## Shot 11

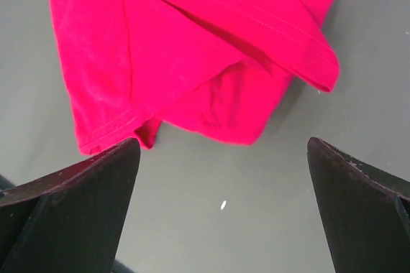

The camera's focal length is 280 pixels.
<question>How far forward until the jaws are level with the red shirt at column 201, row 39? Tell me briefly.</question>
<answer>7.0 cm.</answer>
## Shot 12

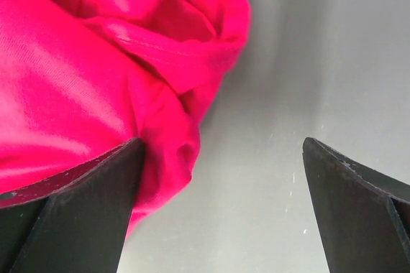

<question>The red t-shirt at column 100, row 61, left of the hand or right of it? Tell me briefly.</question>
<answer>Should be left.</answer>
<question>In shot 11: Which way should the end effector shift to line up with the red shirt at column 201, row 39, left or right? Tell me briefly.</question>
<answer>Left!</answer>
